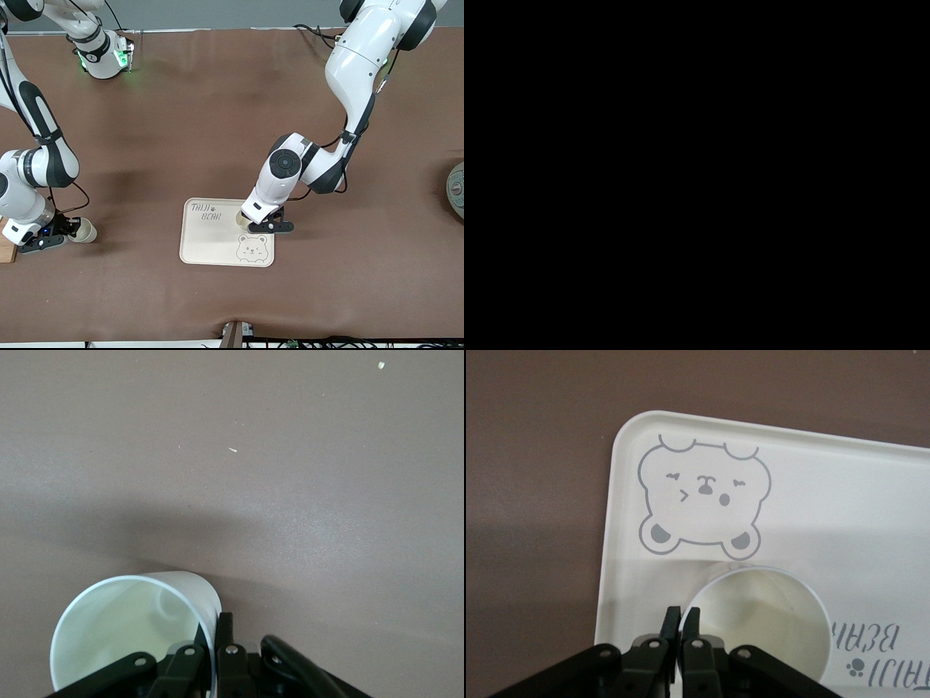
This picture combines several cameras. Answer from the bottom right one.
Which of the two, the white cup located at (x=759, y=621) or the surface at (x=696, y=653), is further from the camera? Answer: the white cup located at (x=759, y=621)
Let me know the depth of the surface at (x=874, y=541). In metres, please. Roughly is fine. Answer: 0.23 metres
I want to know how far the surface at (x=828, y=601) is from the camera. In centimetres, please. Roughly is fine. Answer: 23 centimetres
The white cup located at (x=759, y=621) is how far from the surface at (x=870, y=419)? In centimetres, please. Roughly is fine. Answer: 19 centimetres
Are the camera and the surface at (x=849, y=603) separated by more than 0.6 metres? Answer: no
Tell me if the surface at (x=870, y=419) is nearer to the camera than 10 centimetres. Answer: no
